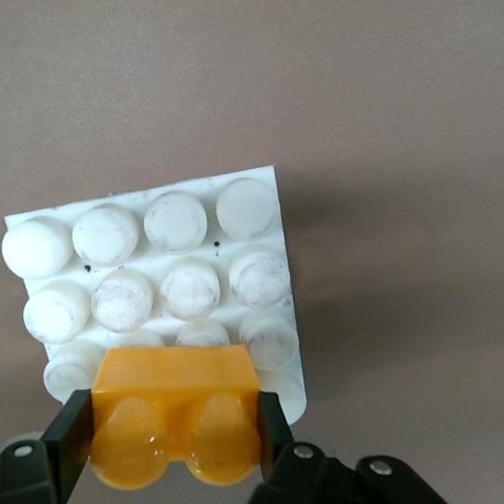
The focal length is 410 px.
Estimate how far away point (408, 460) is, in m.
0.23
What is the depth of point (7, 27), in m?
0.17
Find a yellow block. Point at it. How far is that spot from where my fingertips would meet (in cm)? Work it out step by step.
Where the fingertips would meet: at (175, 410), depth: about 16.4 cm
Yellow block: at (174, 415), depth: about 14.7 cm
Forward = object depth - fingertip depth = 14.7 - 16.4 = -1.7 cm
Right of the fingertips: about 0.1 cm
Down from the fingertips: about -0.5 cm
Straight-line distance = sqrt(forward^2 + right^2 + down^2) = sqrt((-1.7)^2 + 0.1^2 + (-0.5)^2) = 1.8 cm
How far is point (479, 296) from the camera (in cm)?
20.8
